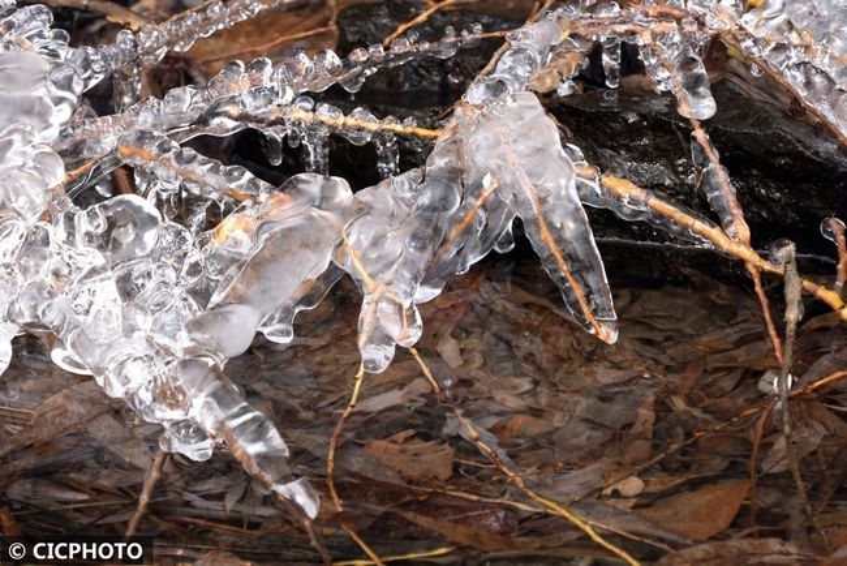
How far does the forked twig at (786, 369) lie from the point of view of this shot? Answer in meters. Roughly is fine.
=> Roughly 0.83 meters.
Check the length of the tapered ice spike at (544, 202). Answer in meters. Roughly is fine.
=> Roughly 0.12 meters.
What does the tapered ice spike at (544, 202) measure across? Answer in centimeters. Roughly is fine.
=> Roughly 3 centimeters.
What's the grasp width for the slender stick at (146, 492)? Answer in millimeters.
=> Roughly 5 millimeters.
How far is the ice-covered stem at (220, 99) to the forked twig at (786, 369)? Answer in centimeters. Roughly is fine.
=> Roughly 32 centimeters.
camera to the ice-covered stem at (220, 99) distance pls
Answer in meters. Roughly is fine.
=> Roughly 0.93 meters.
